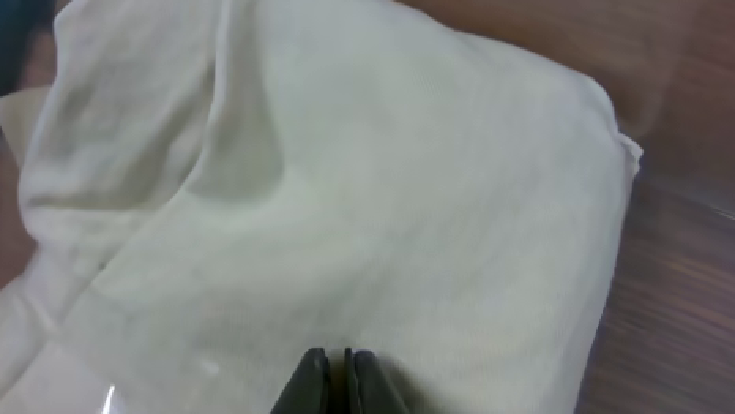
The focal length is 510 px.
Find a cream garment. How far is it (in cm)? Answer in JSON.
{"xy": [324, 173], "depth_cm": 10.7}
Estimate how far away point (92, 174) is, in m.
0.116
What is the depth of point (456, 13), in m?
0.188
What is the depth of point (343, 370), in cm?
9.2
